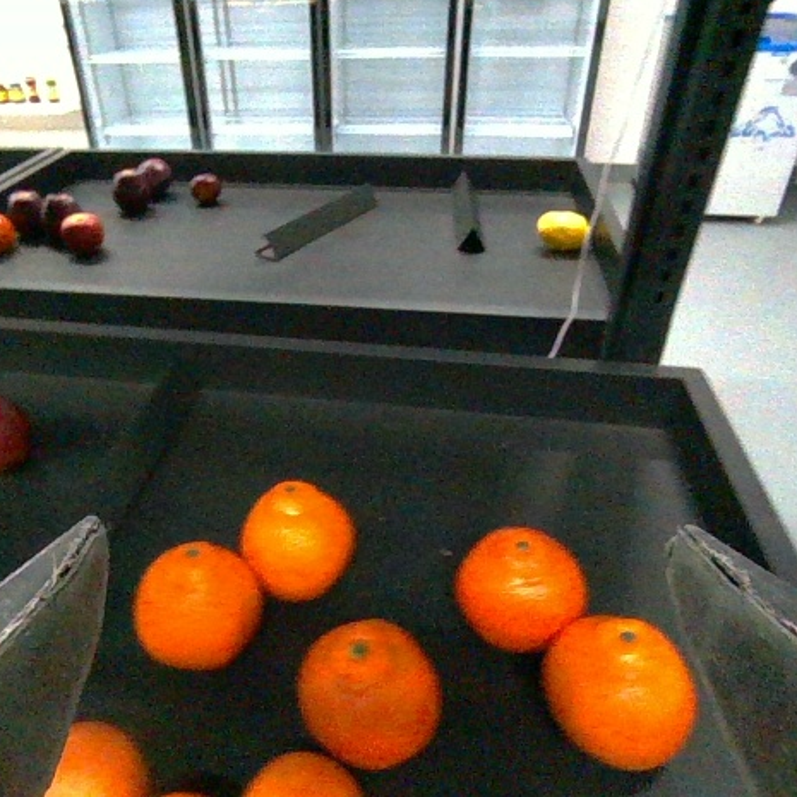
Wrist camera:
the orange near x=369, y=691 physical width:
9.0 centimeters
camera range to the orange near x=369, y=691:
41.7 centimeters
